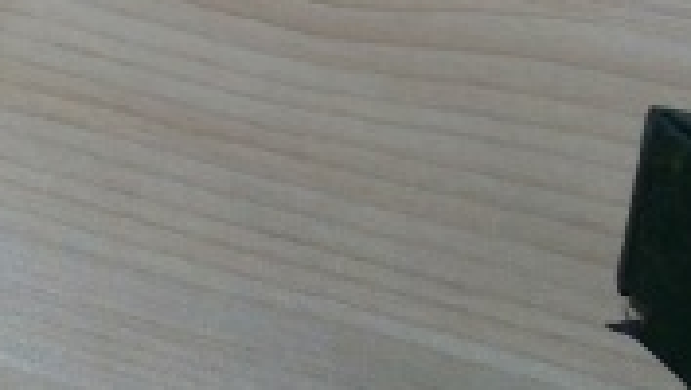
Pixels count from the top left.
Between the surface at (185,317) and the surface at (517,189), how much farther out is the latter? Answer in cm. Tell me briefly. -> 2.1 centimetres.
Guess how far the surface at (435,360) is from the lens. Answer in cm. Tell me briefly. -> About 13.3 centimetres.
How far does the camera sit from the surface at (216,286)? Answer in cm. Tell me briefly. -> I'd say 13.3 centimetres.
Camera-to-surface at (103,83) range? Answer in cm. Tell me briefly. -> Around 14.9 centimetres.
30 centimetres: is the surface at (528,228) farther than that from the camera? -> no
